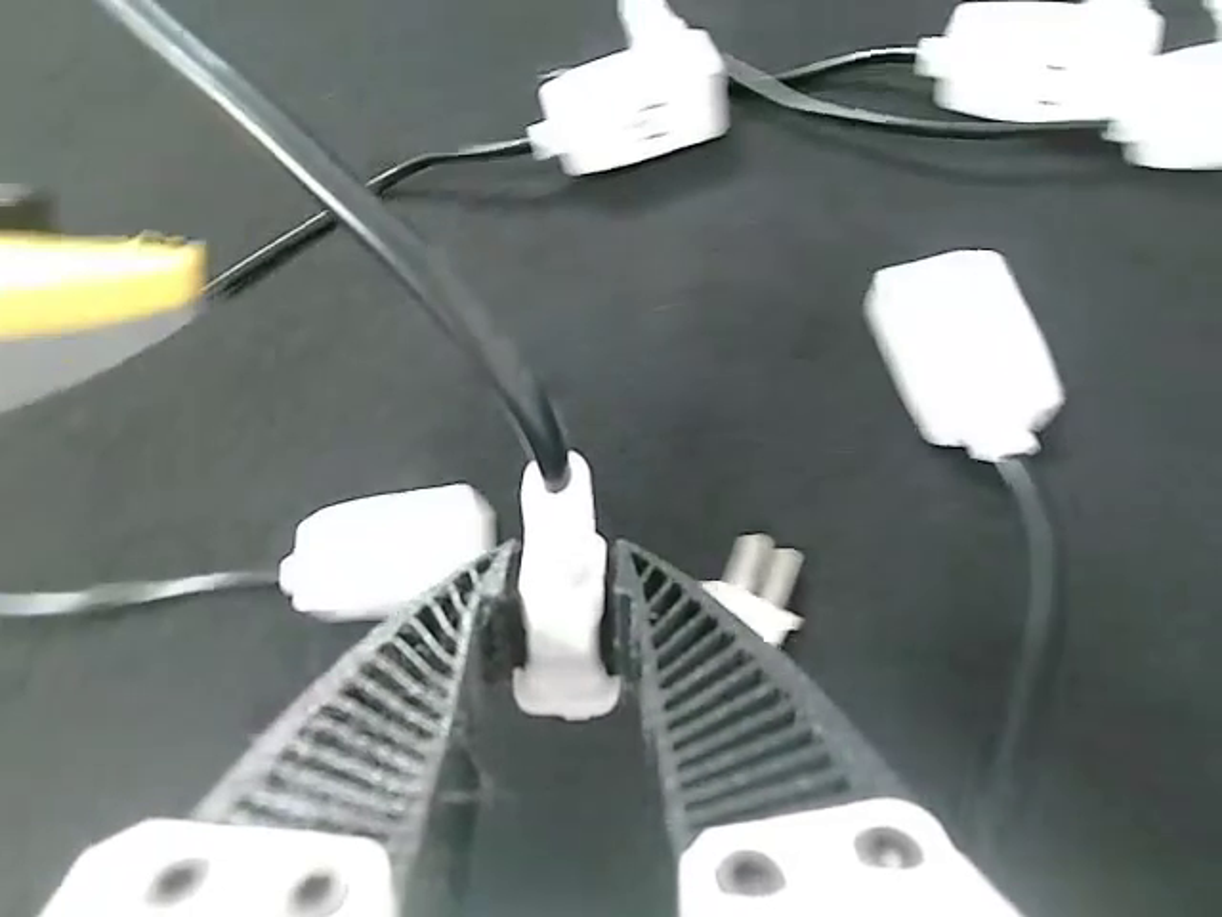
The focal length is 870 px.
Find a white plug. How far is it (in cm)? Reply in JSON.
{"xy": [564, 593], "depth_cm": 12.6}
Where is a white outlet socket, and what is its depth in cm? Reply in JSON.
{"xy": [380, 549], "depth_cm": 23.3}
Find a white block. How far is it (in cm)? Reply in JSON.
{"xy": [963, 350], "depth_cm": 22.8}
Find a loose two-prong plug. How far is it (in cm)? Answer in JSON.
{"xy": [764, 585], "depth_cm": 22.4}
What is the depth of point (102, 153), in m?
0.323
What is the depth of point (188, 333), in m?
0.287
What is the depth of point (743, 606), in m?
0.218
